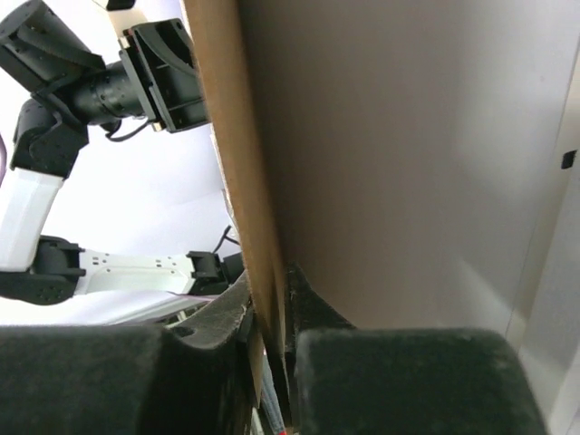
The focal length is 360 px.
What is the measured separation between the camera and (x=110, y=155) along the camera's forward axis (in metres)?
0.830

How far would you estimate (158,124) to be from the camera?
361 mm

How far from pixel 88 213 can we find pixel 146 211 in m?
0.134

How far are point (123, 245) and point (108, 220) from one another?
0.267ft

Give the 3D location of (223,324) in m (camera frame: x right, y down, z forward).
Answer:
(-0.016, 0.024, 0.080)

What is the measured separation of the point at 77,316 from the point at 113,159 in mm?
399

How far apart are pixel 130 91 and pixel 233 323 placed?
1.164 ft

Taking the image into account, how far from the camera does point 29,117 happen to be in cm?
38.3

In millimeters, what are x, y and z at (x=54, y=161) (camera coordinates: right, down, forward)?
(-275, -67, 406)

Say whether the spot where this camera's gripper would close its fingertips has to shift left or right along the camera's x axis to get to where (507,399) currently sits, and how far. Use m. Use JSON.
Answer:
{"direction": "right", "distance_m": 0.025}

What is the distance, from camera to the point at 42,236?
1.822ft

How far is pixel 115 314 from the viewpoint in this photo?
92.1cm

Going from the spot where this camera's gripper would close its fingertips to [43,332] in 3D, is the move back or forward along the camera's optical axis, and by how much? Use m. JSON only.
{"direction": "back", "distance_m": 0.114}

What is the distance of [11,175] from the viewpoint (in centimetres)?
40.3

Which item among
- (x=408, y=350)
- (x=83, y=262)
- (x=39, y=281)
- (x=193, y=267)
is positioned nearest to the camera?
(x=408, y=350)

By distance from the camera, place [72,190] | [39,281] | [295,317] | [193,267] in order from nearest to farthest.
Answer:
[295,317] → [39,281] → [193,267] → [72,190]

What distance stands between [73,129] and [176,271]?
1.114 ft

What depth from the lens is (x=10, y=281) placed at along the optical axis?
50.0cm

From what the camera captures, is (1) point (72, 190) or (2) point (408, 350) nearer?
(2) point (408, 350)

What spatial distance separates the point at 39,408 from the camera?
0.030m

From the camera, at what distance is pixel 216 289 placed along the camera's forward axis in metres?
0.713

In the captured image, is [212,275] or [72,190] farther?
[72,190]

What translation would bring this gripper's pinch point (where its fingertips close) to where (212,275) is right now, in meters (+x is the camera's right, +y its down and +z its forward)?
(-0.153, 0.091, 0.552)

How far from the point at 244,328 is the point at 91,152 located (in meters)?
0.879

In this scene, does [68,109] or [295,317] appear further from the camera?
[68,109]

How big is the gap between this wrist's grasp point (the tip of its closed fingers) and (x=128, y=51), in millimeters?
299

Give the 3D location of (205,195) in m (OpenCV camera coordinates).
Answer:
(-0.238, -0.067, 0.964)
